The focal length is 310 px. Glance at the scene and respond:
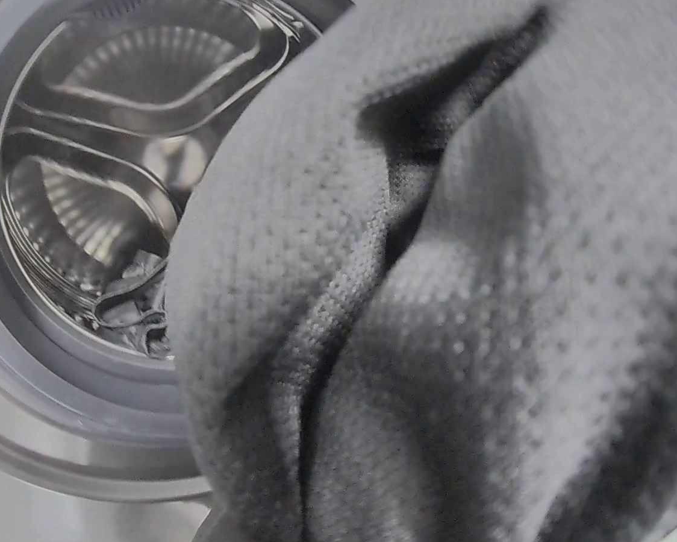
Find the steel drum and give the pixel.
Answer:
(108, 149)

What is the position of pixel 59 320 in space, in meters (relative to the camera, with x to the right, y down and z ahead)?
(-0.200, 0.040, 0.176)

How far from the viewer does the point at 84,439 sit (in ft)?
0.498

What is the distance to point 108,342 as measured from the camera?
0.211m

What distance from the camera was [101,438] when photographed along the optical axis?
0.522 feet

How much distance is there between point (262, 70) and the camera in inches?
15.61

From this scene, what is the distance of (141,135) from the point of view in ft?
1.098

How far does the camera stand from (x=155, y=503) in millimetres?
200

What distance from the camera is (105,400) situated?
0.164 metres

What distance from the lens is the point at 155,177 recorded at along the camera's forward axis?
36.4 centimetres
